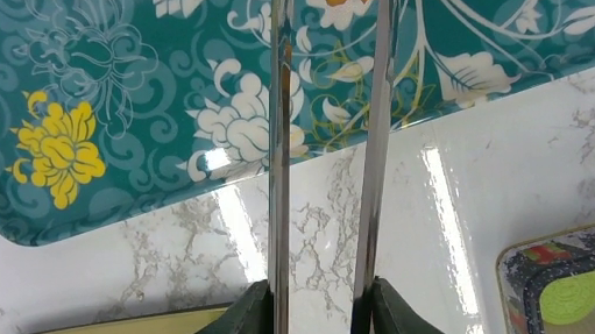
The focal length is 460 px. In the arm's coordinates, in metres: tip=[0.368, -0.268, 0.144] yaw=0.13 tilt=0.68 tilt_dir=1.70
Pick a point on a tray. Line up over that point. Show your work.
Tray: pixel (106, 85)
Where the gripper would land: (322, 222)
Error right in the picture ~ -0.119 m
Error up in the picture ~ 0.080 m
Picture right, in the arm's axes = (cos(yaw), sin(yaw)) = (cos(0.13), sin(0.13)) = (0.992, 0.130)
Picture up, in the arm's axes = (-sin(yaw), cos(yaw)) = (-0.130, 0.992)
Move = error right * picture right + error up * picture up = -0.119 * (0.992, 0.130) + 0.080 * (-0.130, 0.992) = (-0.128, 0.064) m
New position = tip + move = (0.368, -0.268) + (-0.128, 0.064) = (0.240, -0.204) m
Length of the move = sqrt((-0.128)**2 + 0.064**2) = 0.143 m
Lined up before moving (within 0.02 m)? 0.143 >= 0.02, so no
